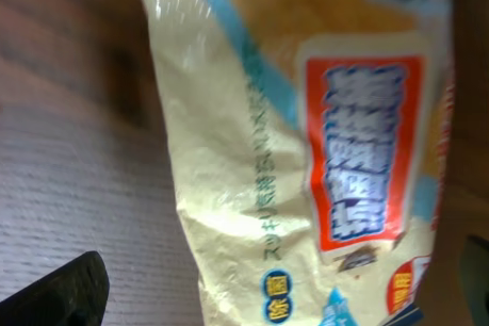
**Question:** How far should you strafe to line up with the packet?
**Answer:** Right 0.4 inches

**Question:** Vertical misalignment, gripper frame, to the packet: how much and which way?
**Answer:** Up 2.2 inches

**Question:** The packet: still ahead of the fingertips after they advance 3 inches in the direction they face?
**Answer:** No

